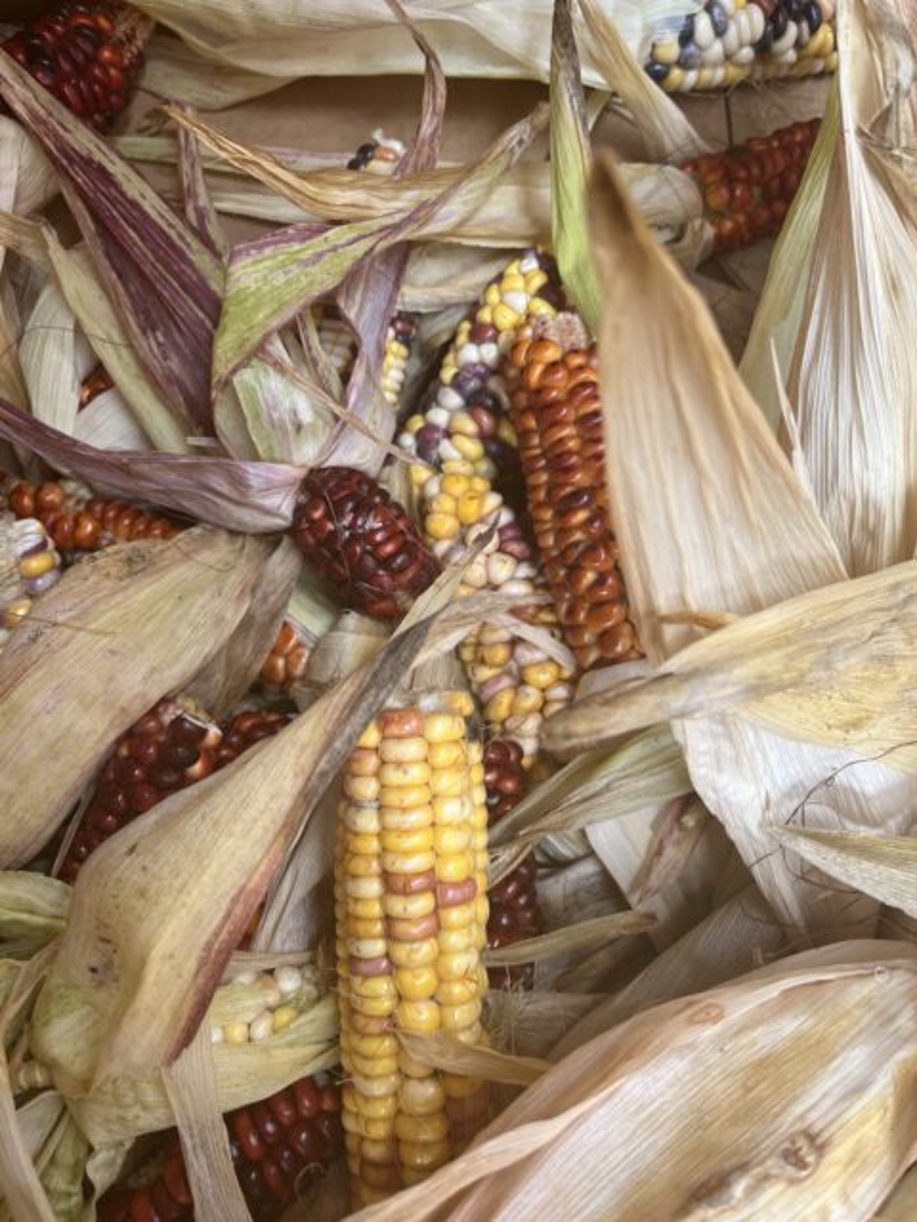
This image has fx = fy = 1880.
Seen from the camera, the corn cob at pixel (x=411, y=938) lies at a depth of 52.9 cm.
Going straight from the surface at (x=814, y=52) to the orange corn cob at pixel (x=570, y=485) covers 19.3 cm.
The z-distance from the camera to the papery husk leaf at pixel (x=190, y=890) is 51.8 cm.
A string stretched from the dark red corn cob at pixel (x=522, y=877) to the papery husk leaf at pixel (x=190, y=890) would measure 11.6 cm.
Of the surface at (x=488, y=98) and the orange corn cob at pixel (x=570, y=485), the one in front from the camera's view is the orange corn cob at pixel (x=570, y=485).
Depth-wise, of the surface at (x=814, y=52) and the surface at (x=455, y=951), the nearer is the surface at (x=455, y=951).
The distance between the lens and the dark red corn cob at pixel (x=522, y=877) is 58.5 cm.
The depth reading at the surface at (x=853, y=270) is 53.4 cm.
